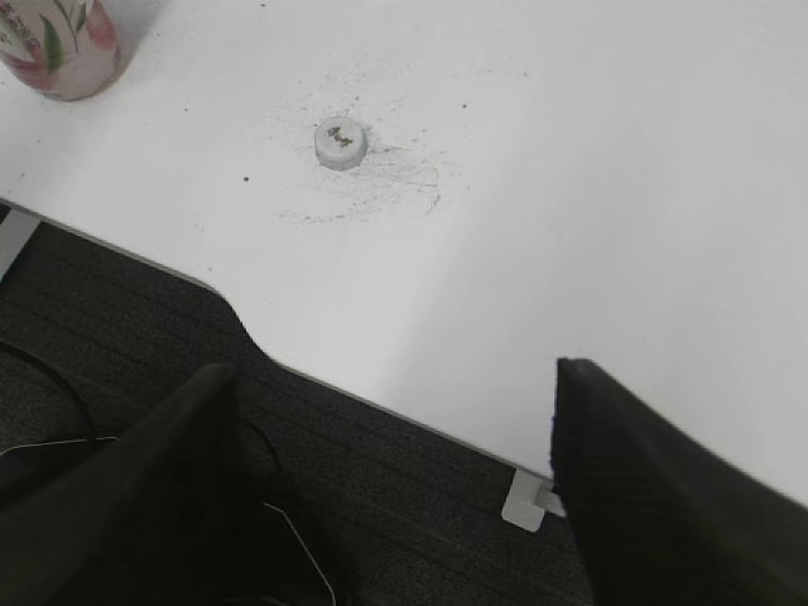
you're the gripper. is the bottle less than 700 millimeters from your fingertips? yes
